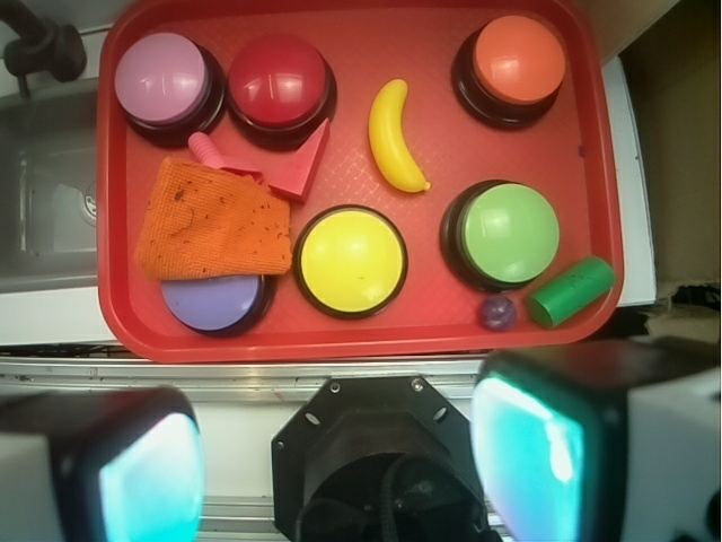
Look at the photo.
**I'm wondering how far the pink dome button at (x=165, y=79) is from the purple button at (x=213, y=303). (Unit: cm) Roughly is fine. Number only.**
17

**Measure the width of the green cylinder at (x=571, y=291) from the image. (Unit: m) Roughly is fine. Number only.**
0.03

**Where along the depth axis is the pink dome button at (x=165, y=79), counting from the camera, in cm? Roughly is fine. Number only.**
27

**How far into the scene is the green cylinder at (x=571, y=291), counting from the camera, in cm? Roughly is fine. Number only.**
27

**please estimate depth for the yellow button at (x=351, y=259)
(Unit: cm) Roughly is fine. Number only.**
26

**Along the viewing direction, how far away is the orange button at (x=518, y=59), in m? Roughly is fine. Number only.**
0.26

